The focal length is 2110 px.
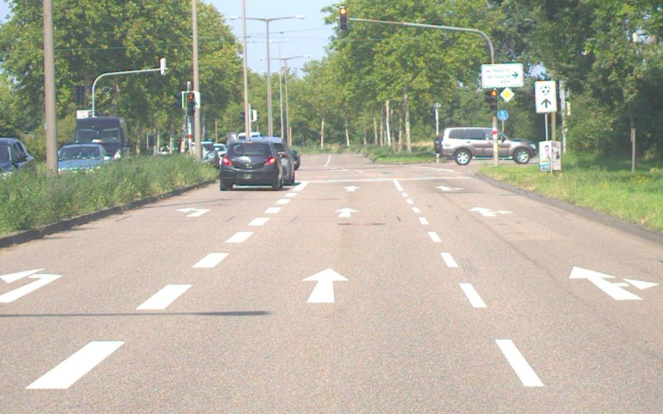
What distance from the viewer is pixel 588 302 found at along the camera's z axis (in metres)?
19.2

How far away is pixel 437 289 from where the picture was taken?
2082cm

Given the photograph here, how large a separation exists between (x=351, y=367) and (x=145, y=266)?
35.7 feet

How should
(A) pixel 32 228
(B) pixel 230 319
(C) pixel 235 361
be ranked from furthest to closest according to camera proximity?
(A) pixel 32 228 > (B) pixel 230 319 > (C) pixel 235 361

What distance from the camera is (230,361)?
14.5 m

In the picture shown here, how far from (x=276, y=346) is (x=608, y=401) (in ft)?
13.0

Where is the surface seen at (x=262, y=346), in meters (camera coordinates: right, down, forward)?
(-0.51, 1.02, 15.44)

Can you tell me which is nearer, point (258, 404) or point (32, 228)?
point (258, 404)

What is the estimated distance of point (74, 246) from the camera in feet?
94.1

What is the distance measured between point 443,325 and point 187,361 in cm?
331

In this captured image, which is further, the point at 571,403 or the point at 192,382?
the point at 192,382

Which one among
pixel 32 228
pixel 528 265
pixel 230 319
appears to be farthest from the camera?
pixel 32 228

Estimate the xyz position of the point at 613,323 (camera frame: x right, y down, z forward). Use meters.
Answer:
(2.28, 0.94, 16.96)

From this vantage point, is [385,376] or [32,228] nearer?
[385,376]

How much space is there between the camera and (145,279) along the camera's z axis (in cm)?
2248

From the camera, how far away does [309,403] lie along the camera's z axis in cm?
1213

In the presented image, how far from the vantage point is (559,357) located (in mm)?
14523

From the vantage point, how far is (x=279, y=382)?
1320cm

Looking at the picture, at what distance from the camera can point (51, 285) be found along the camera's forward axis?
70.3ft

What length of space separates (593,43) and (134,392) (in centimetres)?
5052

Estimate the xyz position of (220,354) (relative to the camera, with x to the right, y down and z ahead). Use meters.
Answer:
(-0.78, 1.03, 14.89)

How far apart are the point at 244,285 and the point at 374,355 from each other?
6973mm

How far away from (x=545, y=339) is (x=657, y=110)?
58117 mm
